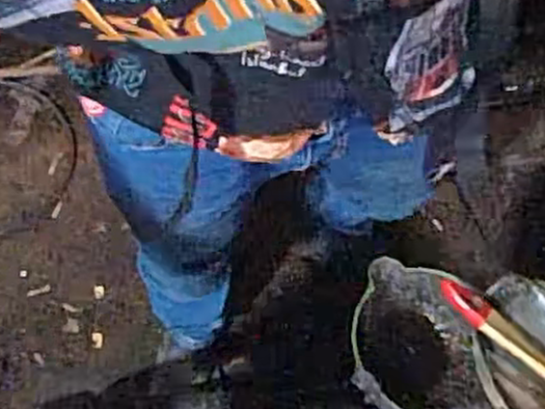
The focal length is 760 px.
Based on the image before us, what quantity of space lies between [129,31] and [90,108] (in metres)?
0.215

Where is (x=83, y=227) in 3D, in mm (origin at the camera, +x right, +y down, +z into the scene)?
(-352, 43, 1401)

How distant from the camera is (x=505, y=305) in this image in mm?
619

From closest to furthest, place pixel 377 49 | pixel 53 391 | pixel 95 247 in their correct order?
1. pixel 377 49
2. pixel 53 391
3. pixel 95 247

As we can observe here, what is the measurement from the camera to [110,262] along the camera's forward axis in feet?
4.536

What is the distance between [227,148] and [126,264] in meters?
0.881

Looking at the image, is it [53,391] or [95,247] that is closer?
[53,391]

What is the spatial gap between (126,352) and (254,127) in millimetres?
897

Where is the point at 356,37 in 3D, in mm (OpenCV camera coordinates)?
(48, -96, 438)

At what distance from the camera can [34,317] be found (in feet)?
4.314

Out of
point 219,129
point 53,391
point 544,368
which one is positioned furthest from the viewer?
point 53,391

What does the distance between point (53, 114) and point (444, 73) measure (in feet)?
3.510

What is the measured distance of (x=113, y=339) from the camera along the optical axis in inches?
52.18

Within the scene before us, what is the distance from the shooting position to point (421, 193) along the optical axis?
34.58 inches

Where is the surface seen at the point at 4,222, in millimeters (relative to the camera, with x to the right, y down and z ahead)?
(-500, 35, 1391)

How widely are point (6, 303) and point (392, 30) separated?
1.059m

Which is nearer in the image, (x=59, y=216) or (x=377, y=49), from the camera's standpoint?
(x=377, y=49)

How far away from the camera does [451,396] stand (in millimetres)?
642

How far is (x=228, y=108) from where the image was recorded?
50.8 cm

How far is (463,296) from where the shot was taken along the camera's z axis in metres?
0.605

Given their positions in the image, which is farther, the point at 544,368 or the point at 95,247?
the point at 95,247

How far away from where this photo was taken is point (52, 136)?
1447mm

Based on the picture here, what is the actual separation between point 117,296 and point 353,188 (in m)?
0.606
